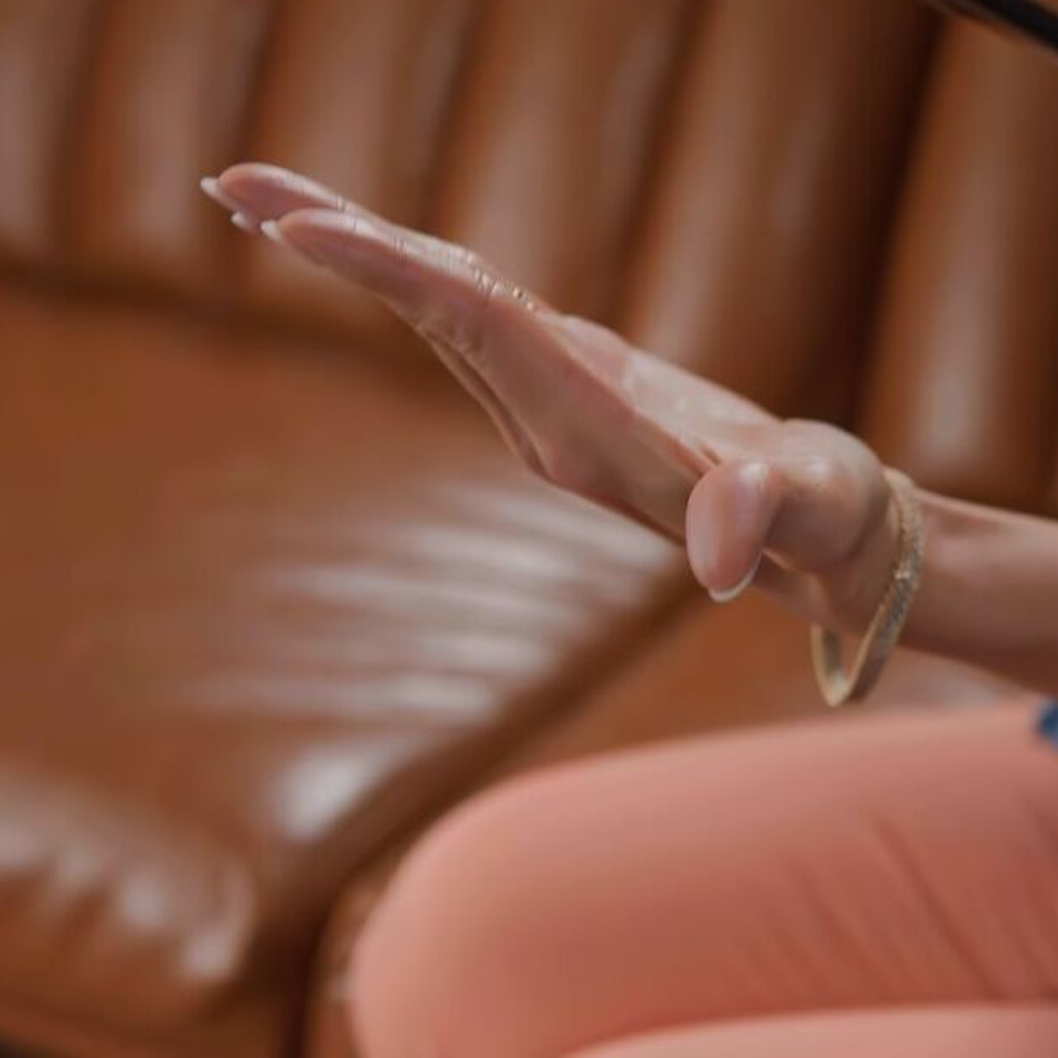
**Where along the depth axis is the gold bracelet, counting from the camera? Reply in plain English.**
About 64.0 cm from the camera.

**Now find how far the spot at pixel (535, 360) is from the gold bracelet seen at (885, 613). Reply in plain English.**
9.8 cm or so.

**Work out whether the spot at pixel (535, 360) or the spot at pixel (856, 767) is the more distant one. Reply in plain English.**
It's the spot at pixel (856, 767).

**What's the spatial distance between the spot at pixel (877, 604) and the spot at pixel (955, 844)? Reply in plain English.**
My estimate is 16.4 cm.

